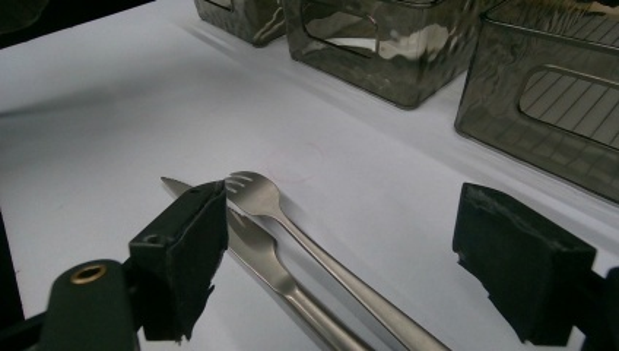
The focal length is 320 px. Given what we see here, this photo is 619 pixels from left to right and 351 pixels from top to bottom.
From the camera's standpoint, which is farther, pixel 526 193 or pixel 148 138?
pixel 148 138

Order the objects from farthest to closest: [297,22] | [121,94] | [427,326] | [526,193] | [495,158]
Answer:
[121,94]
[297,22]
[495,158]
[526,193]
[427,326]

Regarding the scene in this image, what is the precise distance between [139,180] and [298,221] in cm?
12.4

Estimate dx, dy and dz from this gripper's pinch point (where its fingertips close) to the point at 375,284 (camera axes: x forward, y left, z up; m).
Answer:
(0.041, -0.023, -0.046)

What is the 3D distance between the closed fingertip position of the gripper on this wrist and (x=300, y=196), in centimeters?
8.6

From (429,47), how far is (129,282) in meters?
0.219

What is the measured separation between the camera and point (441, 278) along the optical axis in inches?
5.93

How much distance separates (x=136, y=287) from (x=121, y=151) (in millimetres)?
223

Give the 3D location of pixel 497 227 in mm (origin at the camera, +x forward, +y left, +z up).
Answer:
(80, -48, -13)

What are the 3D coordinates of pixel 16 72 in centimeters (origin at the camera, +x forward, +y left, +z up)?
(38.1, 35.2, 12.4)

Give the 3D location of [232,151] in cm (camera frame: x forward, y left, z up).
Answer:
(23.4, 5.6, 1.8)

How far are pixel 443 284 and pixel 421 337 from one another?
0.090 ft

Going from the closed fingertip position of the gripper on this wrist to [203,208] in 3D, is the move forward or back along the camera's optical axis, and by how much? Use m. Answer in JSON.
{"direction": "back", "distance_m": 0.034}

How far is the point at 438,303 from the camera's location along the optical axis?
0.143 meters

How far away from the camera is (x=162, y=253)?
6.2 centimetres

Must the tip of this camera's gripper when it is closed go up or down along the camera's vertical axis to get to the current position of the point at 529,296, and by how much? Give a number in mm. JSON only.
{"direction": "down", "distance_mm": 20}

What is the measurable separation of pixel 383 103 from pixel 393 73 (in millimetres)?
28

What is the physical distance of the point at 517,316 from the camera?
0.073 meters

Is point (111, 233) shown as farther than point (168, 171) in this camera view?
No

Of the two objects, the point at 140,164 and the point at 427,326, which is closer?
the point at 427,326

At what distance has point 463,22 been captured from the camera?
226 millimetres

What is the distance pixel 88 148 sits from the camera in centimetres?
25.9

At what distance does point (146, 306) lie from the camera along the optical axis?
2.56 inches

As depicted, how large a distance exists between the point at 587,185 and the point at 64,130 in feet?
1.273

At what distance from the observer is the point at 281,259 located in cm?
16.9

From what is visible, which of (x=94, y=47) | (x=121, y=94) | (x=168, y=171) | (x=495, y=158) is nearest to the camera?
(x=495, y=158)

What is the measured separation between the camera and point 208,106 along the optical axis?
0.920ft
